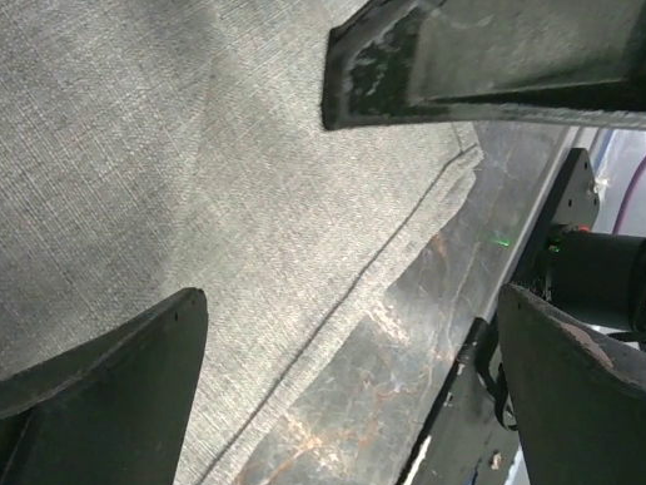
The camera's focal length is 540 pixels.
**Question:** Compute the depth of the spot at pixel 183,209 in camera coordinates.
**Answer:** 171 millimetres

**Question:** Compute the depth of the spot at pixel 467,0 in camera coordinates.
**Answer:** 75 millimetres

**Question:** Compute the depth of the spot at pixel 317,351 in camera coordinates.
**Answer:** 217 millimetres

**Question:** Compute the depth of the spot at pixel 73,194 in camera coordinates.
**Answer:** 148 millimetres

